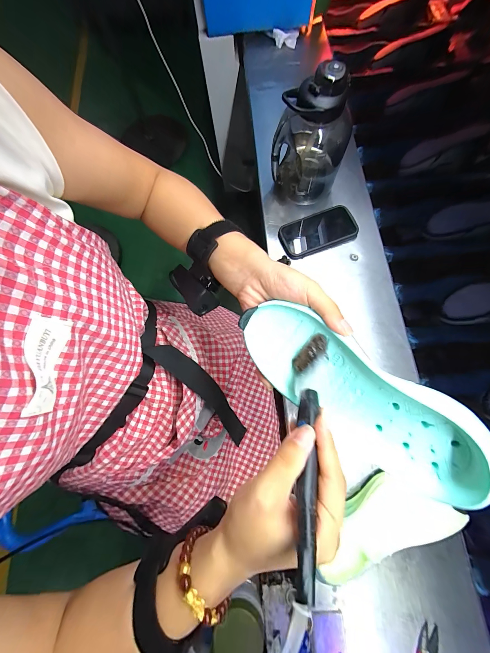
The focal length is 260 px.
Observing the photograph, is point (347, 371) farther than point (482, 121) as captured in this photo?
No

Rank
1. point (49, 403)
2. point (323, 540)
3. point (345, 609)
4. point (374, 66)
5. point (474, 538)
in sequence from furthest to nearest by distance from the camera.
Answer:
point (374, 66)
point (474, 538)
point (345, 609)
point (49, 403)
point (323, 540)

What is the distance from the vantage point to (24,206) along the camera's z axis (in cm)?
15.8

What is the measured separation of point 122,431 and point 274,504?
0.727ft

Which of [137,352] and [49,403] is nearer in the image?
[49,403]

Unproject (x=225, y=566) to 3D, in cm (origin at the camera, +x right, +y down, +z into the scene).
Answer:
(-1.3, 15.9, 18.5)

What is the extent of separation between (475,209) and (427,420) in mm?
561

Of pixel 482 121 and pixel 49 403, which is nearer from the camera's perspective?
pixel 49 403

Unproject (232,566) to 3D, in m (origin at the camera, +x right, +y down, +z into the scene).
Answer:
(-0.008, 0.157, 0.183)

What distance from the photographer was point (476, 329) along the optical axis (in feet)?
1.685

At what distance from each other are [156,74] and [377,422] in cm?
153.3

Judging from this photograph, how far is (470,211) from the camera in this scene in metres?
0.520

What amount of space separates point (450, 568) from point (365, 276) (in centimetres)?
46.4

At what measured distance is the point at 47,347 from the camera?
181mm

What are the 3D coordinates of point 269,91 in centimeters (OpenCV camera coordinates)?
(6.4, -60.3, 61.2)

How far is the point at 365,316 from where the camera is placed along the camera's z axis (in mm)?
490

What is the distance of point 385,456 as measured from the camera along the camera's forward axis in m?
0.224

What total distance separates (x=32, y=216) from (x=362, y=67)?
1014 mm

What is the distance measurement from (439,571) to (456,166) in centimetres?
81.3

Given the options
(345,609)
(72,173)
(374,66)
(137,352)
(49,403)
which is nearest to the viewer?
(49,403)

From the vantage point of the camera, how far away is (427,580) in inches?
15.64

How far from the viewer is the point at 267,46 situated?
0.669 meters

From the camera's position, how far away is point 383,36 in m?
0.682
